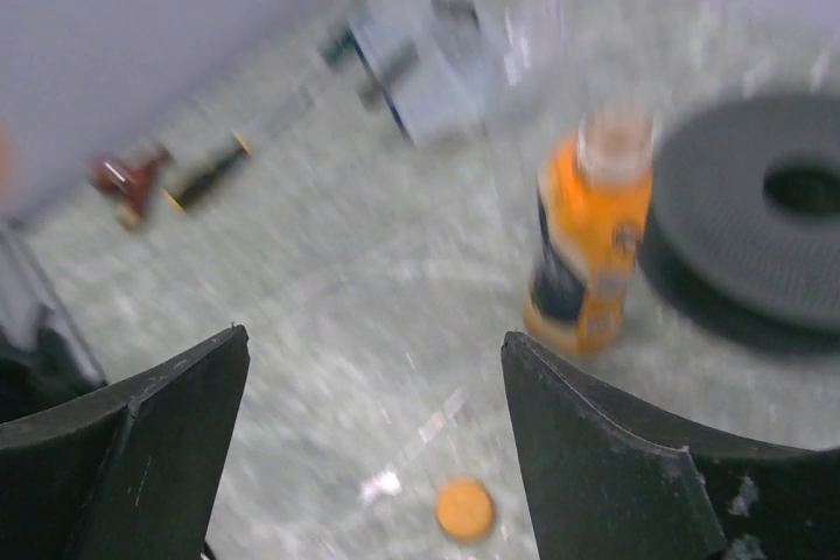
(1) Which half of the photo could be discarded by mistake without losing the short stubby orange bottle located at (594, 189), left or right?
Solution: Left
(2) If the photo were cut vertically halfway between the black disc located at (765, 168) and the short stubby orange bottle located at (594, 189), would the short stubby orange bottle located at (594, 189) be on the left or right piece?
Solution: Left
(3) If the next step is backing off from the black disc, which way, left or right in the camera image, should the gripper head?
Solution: Left
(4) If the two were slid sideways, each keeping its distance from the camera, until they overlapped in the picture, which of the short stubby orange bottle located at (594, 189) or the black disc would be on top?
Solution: The short stubby orange bottle
